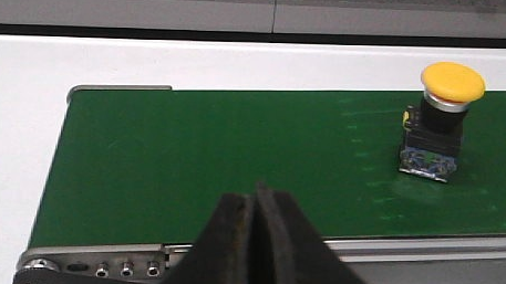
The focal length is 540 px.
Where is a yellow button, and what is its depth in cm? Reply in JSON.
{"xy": [455, 83], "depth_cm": 34.3}
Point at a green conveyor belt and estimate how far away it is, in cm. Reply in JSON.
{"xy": [145, 161], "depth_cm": 36.7}
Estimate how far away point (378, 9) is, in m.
0.612
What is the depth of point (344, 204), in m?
0.348
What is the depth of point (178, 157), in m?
0.374
